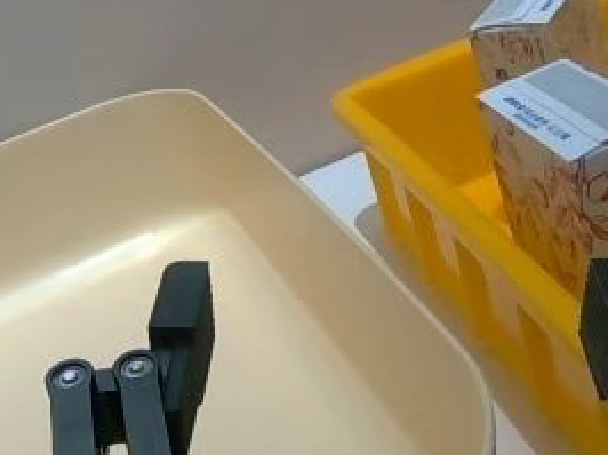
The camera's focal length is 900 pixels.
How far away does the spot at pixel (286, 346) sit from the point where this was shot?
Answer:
377 millimeters from the camera.
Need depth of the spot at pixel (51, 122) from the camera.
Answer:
It's 466 millimeters away.
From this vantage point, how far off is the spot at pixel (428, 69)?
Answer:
416 millimeters, roughly.
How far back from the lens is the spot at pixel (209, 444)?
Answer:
It's about 345 millimeters away.
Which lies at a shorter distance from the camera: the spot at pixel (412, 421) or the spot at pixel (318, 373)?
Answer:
I'd say the spot at pixel (412, 421).
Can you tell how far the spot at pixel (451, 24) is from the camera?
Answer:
Depth: 512 millimeters.
